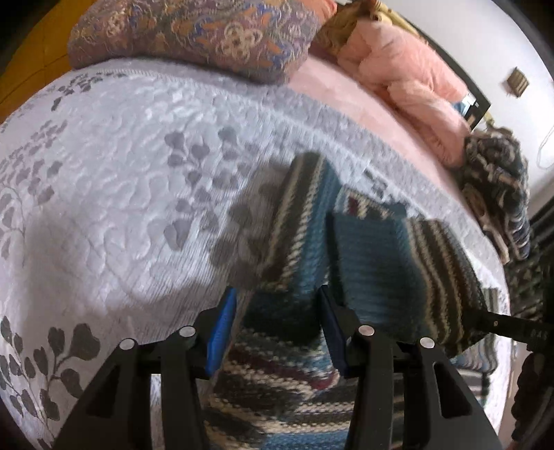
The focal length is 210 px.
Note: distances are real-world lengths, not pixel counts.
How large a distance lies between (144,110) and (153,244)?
181 millimetres

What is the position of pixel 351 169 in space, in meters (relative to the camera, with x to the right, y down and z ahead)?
(0.100, -0.088, 0.262)

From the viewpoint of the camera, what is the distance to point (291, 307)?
0.116 m

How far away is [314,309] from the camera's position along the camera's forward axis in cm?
11.8

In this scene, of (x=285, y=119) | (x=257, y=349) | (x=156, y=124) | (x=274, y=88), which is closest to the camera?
(x=257, y=349)

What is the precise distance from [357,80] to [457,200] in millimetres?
614

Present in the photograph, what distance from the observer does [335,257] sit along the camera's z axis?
0.486 feet

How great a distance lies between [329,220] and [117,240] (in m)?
0.162

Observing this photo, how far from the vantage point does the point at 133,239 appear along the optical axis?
0.129 metres

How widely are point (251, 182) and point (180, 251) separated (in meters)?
0.092

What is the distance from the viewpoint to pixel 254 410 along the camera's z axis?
9.0 cm

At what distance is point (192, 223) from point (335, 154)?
20.7 centimetres

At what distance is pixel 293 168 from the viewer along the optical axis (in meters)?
0.179

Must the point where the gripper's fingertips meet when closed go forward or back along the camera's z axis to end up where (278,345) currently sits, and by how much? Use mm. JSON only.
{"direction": "back", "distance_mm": 24}

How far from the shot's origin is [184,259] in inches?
5.43

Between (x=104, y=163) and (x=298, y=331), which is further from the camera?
(x=104, y=163)

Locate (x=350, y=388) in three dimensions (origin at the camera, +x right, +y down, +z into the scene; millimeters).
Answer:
(53, 110, 118)

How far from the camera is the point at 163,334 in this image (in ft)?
0.358

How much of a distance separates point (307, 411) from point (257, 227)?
5.68 inches

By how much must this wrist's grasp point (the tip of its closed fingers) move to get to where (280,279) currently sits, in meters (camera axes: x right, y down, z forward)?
(0.003, -0.010, -0.010)

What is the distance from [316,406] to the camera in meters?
0.107

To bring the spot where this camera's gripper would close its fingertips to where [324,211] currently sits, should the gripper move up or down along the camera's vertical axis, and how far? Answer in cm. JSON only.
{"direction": "up", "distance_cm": 5.4}

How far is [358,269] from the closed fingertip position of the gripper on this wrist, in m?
0.063

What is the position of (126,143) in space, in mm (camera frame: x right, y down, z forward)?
(-153, -94, 162)

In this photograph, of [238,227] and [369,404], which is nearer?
[369,404]

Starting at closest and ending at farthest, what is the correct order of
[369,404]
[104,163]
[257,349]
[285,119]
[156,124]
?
[369,404] → [257,349] → [104,163] → [156,124] → [285,119]
